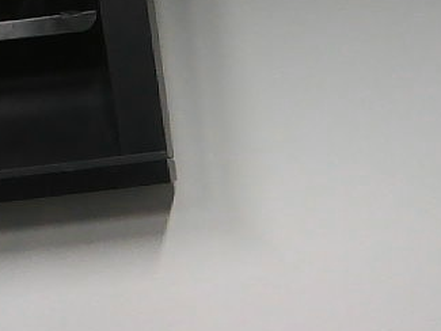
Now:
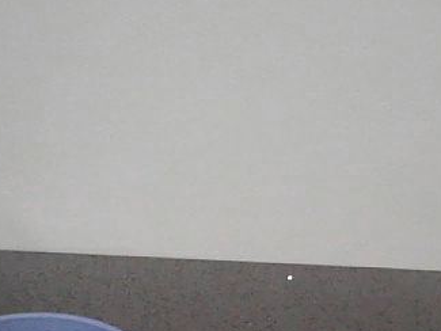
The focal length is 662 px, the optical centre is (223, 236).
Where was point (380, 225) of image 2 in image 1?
out of view
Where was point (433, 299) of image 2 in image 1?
out of view
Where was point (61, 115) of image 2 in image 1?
out of view
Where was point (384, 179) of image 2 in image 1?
out of view
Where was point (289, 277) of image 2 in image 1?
out of view
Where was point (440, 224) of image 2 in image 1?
out of view
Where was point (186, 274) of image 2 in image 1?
out of view
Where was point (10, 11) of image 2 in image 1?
[125, 315]
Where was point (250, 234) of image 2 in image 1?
out of view
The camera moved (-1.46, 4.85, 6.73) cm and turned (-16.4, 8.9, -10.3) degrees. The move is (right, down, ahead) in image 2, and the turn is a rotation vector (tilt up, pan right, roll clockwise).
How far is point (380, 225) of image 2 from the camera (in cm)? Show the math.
Match in image 1: out of view, so can't triangulate
Depth: about 61.3 cm
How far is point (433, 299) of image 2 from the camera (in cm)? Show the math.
Match in image 1: out of view, so can't triangulate
Depth: about 57.1 cm
